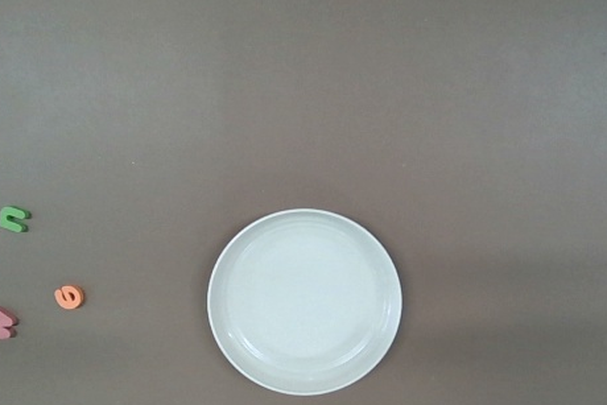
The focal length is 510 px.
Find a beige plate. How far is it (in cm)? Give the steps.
Position in the image: (304, 302)
Endpoints: (207, 302), (403, 302)
Size in the image = 403 − 207 = 196 px
Physical size ≈ 20.0 cm
Depth = focal length × physical size ÷ size in the image = 510 × 20.0 ÷ 196 = 52.0 cm
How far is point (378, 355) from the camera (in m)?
0.54
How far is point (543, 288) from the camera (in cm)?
54.7
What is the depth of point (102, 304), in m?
0.54
